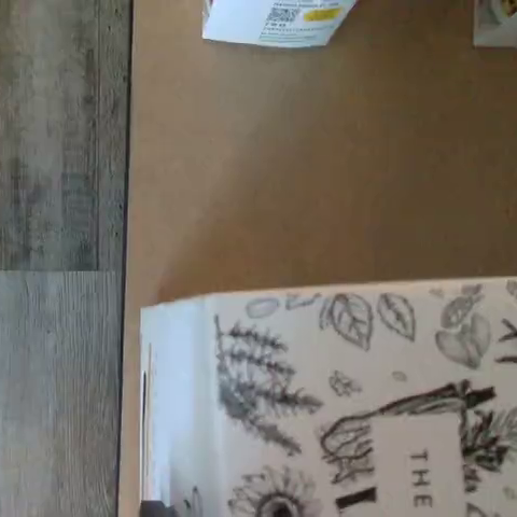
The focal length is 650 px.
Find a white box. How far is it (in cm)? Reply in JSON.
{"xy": [288, 24], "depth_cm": 27.0}
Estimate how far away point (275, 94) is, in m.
0.296
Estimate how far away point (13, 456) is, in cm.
35.0
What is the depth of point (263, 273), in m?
0.291
